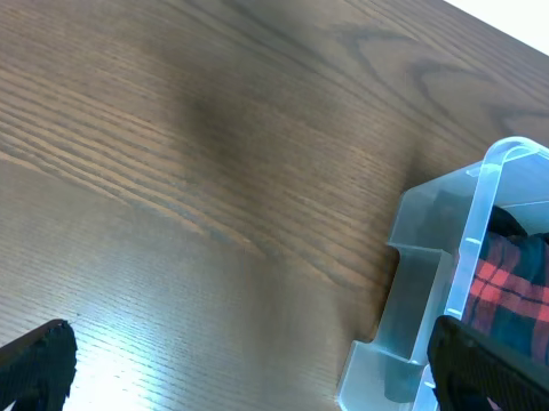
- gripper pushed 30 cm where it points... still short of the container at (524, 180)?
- No.
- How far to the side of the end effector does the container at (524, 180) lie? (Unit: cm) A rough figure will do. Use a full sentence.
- The left/right displacement of the container at (524, 180) relative to the tool tip is 23 cm to the right.
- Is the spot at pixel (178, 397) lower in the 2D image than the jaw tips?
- Yes.
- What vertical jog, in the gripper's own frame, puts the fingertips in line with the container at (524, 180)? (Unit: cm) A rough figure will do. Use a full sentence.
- The up/down move of the end effector in its own frame that lines it up with the container at (524, 180) is 4 cm down.
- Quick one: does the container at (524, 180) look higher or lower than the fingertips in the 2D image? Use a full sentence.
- The container at (524, 180) is higher in the 2D image.
